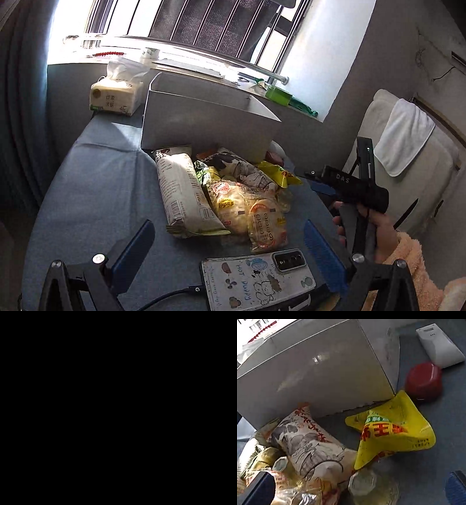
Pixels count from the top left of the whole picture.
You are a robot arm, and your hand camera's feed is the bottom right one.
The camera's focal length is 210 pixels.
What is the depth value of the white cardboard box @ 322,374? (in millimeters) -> Roughly 258 millimeters
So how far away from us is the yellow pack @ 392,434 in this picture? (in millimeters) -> Roughly 164 millimeters
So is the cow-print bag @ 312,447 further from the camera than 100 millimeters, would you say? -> Yep
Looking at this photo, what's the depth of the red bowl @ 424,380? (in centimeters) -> Roughly 22.7 centimeters
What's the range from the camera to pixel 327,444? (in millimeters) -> Roughly 204 millimeters
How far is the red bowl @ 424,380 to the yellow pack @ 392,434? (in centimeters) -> Roughly 9.7 centimeters
